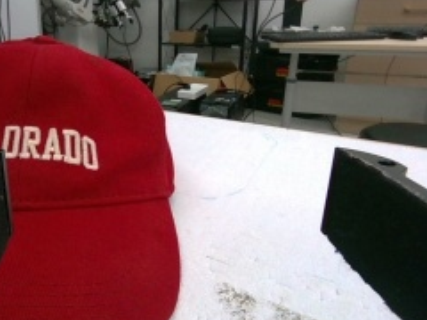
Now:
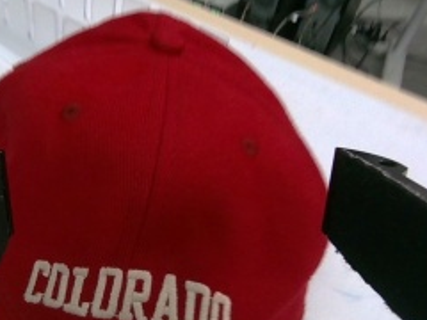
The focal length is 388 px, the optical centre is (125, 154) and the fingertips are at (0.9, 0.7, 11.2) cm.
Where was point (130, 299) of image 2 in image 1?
[27, 144]
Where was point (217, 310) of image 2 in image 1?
[87, 146]
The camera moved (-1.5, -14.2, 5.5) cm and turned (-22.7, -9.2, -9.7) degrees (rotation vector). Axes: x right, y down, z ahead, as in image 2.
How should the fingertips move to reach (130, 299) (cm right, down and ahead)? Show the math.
Match in image 1: (27, 144)
Lens distortion: small
With the camera's turn undone = (27, 144) rotated by (22.7, 9.2, 9.7) degrees = (102, -30)
Shift in y = -30 - 299 = -329 px
Pixels from centre = -30 - 154 = -184 px
Depth = (focal length * move down - pixels from centre * move ahead) / shift = (388 * (-14.2) - (-184) * 5.5) / (-329) = (-5509.6 - (-1012)) / (-329) = -4497.6 / (-329) = 13.7 cm
Right of the camera = (x - centre x) * depth / focal length = (130 - 125) * 13.7 / 388 = 0.2 cm
Down from the camera = (y - centre y) * depth / focal length = (299 - 154) * 13.7 / 388 = 5.1 cm
Offset = (right, down, depth) - fingertips = (0.2, 5.1, 13.7) - (0.9, 0.7, 11.2) = (-0.7, 4.4, 2.5) cm
Between the fingers? no
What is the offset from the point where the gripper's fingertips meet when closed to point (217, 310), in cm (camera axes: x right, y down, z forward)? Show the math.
Match in image 1: (87, 146)
Lens distortion: small
With the camera's turn undone = (87, 146) rotated by (22.7, 9.2, 9.7) degrees = (165, -19)
Shift in y = -19 - 310 = -329 px
Pixels from centre = -19 - 154 = -173 px
Depth = (focal length * move down - pixels from centre * move ahead) / shift = (388 * (-14.2) - (-173) * 5.5) / (-329) = (-5509.6 - (-951.5)) / (-329) = -4558.1 / (-329) = 13.9 cm
Right of the camera = (x - centre x) * depth / focal length = (217 - 125) * 13.9 / 388 = 3.3 cm
Down from the camera = (y - centre y) * depth / focal length = (310 - 154) * 13.9 / 388 = 5.6 cm
Offset = (right, down, depth) - fingertips = (3.3, 5.6, 13.9) - (0.9, 0.7, 11.2) = (2.4, 4.9, 2.7) cm
Between the fingers? no
